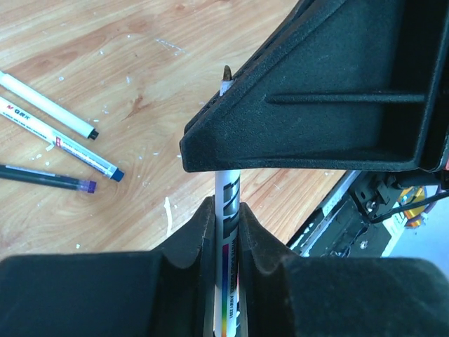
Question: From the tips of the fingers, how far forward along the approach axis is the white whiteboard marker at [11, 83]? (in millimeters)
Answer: 85 mm

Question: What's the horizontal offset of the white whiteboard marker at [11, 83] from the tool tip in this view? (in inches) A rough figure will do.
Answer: 6 in left

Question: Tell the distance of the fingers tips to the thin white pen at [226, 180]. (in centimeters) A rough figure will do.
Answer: 5 cm

